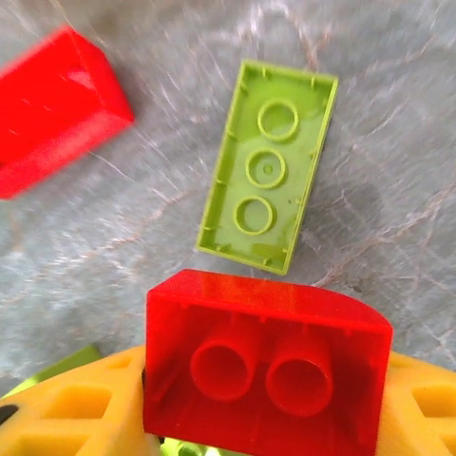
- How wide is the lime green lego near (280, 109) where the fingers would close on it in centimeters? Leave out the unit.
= 3.2
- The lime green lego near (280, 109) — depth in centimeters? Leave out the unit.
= 12.1
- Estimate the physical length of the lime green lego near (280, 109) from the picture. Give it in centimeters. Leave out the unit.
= 6.4
